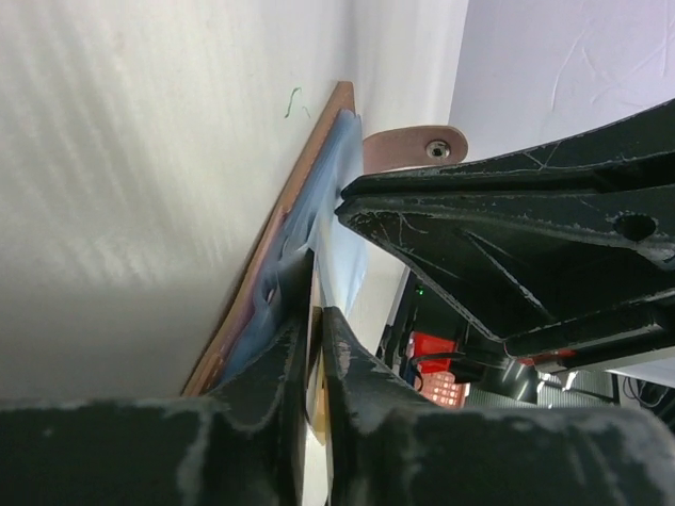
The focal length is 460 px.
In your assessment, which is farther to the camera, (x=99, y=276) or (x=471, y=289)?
(x=471, y=289)

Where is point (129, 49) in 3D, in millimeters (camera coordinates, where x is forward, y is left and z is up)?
(62, 28, 28)

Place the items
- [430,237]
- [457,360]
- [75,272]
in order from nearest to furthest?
1. [75,272]
2. [430,237]
3. [457,360]

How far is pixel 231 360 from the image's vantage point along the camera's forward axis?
3.96 inches

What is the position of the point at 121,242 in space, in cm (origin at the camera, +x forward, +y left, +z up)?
(6.8, 3.3, 0.2)

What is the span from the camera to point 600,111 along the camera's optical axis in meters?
0.639

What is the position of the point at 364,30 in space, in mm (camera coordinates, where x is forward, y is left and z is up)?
(165, -9, 80)

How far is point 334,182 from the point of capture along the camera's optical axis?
0.507 ft

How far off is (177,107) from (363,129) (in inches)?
5.06

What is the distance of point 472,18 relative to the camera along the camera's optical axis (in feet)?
2.003

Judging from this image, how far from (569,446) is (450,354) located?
536 millimetres

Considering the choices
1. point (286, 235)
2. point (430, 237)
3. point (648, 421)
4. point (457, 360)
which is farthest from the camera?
point (457, 360)

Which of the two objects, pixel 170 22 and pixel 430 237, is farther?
pixel 430 237

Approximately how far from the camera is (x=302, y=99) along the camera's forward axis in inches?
4.85

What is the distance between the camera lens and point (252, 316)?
4.40 inches

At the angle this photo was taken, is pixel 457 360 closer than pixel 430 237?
No

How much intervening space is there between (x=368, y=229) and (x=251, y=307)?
0.057m

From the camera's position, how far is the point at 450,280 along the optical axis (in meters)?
0.169

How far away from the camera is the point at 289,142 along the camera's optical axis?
0.121 m

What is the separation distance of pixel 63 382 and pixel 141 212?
0.088 feet

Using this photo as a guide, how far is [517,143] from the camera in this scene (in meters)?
0.710

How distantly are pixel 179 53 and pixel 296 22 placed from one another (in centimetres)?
4.8

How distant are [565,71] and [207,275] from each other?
2.186ft
